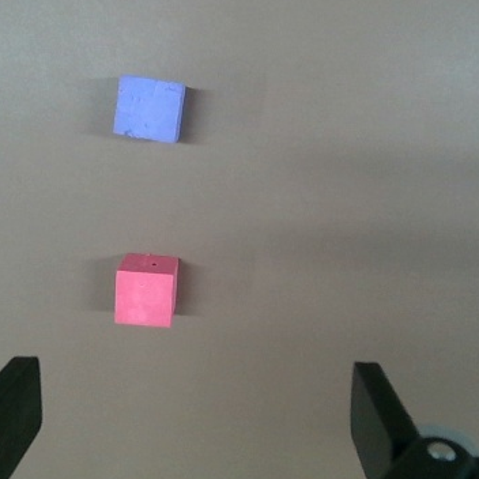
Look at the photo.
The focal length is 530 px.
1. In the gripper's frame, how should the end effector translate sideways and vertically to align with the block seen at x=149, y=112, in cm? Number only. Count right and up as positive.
[-7, 11]
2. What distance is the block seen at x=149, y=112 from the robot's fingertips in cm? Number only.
39
